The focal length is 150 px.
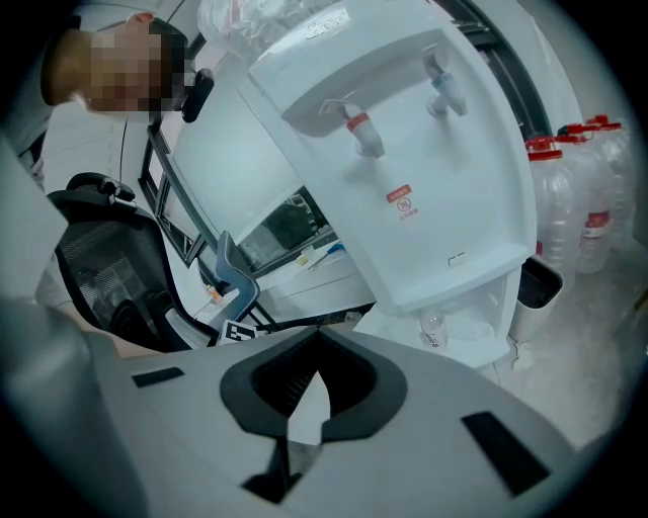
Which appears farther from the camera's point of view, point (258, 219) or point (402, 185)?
point (258, 219)

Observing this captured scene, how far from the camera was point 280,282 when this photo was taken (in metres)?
0.834

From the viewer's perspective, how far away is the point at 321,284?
2.431 ft

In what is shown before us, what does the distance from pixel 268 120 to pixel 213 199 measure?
4.479 ft

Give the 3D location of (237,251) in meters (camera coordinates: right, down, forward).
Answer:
(-0.464, -0.014, 0.770)

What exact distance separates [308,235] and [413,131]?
1.412 metres

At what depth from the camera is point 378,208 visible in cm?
20.0

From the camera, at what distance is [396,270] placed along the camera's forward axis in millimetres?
229

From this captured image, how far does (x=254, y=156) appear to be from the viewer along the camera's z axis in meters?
0.867

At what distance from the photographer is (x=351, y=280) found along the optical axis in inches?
26.65

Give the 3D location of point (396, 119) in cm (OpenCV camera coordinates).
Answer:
(9.2, -16.8, 14.3)

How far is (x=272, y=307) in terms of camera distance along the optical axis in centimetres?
95.9

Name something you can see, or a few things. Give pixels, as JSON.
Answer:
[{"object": "bottle", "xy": [432, 327]}]

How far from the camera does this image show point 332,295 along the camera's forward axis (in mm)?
756

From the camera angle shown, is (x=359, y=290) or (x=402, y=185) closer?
(x=402, y=185)

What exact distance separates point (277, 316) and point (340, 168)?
3.402 feet

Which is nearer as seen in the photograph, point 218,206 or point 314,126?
point 314,126

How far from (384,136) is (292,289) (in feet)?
2.590
